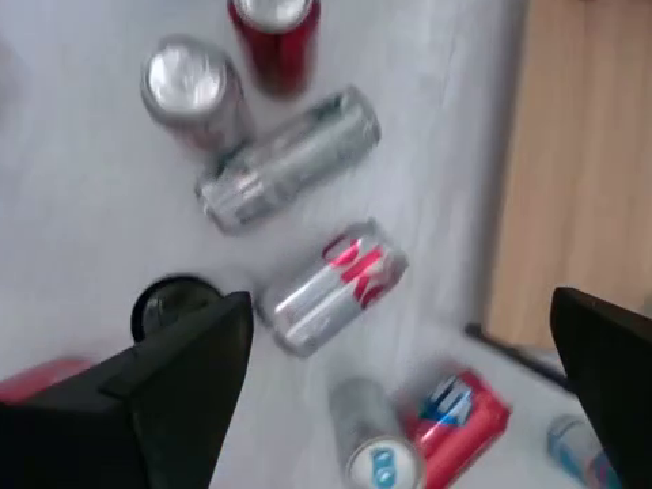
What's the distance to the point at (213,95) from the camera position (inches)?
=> 11.4 in
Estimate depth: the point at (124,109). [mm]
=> 414 mm
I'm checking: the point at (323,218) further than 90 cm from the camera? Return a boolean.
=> false
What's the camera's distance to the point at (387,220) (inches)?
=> 16.6 in
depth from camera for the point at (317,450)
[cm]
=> 41.2 cm
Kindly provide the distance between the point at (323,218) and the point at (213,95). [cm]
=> 16.4 cm
